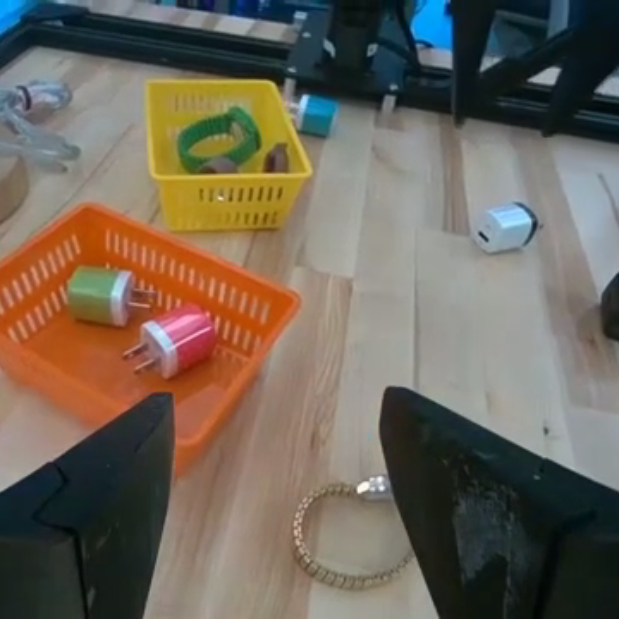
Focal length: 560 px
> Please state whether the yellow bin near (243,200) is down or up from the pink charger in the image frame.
Up
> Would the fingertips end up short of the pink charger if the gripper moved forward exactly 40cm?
No
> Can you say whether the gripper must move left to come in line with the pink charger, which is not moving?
Yes
